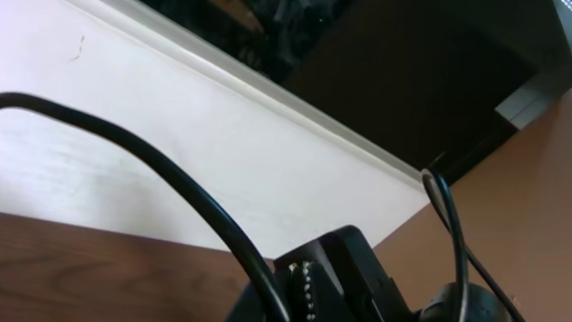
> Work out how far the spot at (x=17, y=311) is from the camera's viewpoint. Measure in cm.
47.4 cm.
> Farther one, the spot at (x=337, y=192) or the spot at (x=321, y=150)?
That would be the spot at (x=337, y=192).
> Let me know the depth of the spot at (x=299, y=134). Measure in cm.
That's 64.9 cm.
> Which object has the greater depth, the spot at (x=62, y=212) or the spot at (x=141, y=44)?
I think the spot at (x=62, y=212).
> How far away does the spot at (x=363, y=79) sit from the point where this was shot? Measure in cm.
Estimated at 76.4 cm.
